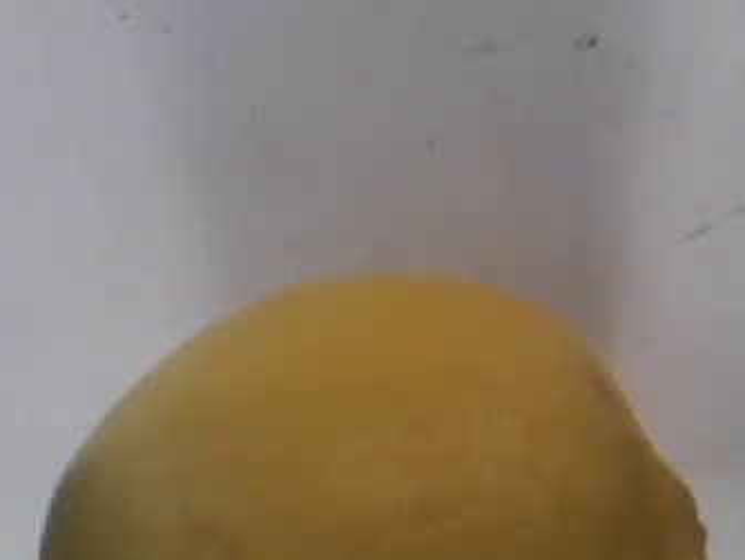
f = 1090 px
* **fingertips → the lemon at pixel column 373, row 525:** 3.1 cm
